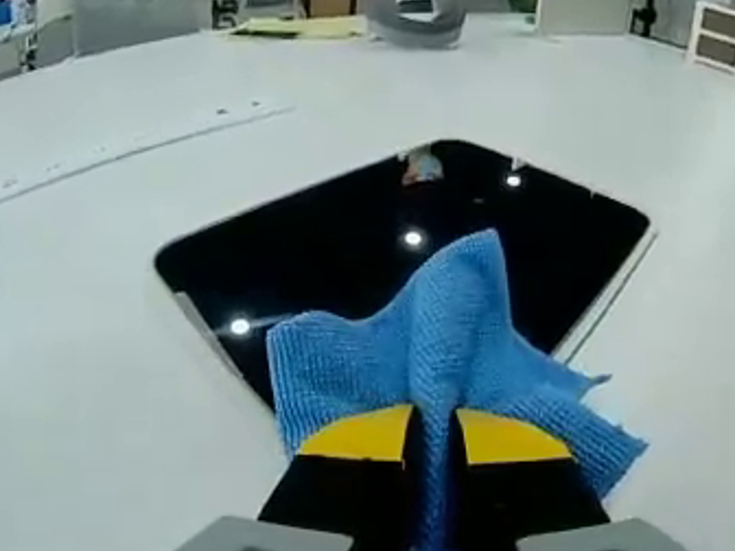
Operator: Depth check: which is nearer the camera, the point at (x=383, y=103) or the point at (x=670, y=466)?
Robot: point at (x=670, y=466)
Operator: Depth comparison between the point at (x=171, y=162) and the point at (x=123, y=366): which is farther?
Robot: point at (x=171, y=162)
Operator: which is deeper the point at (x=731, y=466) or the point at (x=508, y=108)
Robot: point at (x=508, y=108)
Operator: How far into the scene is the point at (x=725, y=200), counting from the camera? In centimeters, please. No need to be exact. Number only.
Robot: 26
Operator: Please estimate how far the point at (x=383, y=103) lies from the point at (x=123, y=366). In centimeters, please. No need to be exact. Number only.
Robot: 33
